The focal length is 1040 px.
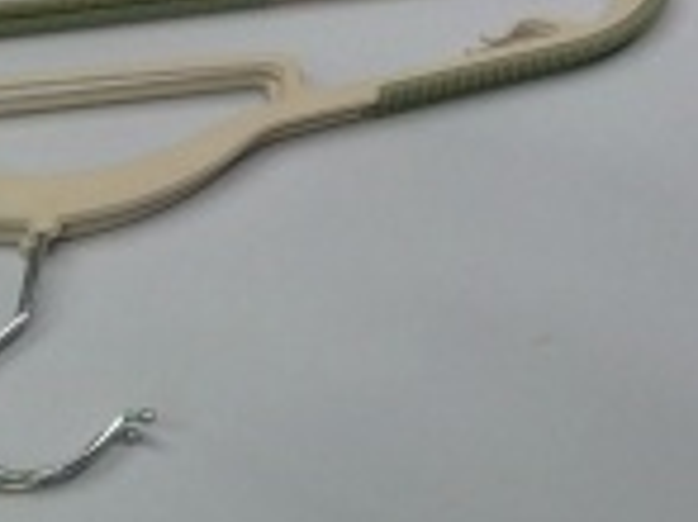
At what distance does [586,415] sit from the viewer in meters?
0.25

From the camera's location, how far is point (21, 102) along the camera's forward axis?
0.34m

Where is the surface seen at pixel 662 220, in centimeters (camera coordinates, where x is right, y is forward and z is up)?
(8.1, 28.9, 1.2)

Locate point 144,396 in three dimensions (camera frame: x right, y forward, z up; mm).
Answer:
(-50, 253, -33)

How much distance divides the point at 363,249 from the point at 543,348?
0.06 meters

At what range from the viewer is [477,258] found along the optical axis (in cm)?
28.3

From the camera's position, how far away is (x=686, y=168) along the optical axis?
0.999ft

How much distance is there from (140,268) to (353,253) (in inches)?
2.31

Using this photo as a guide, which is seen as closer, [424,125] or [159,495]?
[159,495]

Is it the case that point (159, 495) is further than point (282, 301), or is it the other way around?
point (282, 301)

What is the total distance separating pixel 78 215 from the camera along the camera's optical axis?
29.2cm

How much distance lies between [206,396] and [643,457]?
98 mm

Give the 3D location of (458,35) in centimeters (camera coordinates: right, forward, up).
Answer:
(3.7, 35.8, 7.8)

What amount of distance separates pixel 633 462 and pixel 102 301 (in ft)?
0.44

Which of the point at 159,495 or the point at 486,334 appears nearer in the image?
the point at 159,495

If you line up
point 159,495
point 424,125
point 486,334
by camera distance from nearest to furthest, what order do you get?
1. point 159,495
2. point 486,334
3. point 424,125

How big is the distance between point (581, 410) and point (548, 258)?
0.05m

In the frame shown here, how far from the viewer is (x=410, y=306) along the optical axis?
0.890 ft

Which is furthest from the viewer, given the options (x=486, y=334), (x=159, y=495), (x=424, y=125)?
(x=424, y=125)

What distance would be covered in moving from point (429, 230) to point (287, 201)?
4.2 centimetres

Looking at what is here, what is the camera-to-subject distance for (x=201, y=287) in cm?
27.8

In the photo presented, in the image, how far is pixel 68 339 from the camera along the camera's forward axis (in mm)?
266

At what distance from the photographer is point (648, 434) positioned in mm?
243
